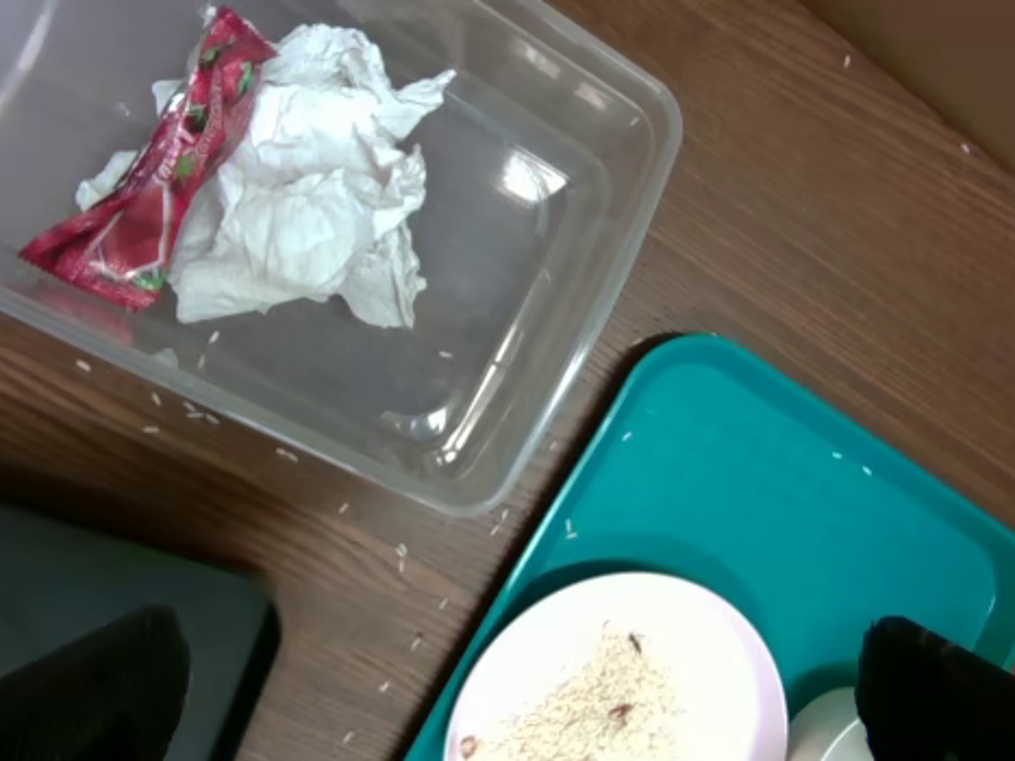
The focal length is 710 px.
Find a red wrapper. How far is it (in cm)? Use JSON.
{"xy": [105, 251], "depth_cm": 29.3}
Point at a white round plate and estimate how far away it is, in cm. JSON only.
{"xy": [705, 644], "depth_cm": 38.4}
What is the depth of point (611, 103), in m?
0.291
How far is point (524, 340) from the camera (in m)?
0.365
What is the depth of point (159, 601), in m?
0.328
